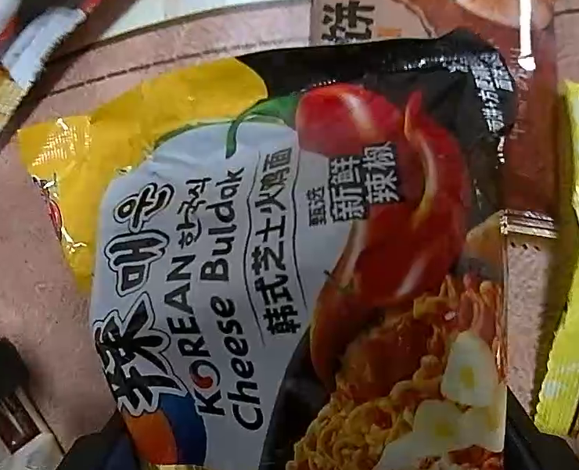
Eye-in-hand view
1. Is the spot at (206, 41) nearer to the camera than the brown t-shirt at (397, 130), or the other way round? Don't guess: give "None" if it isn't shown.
None
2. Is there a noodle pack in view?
yes
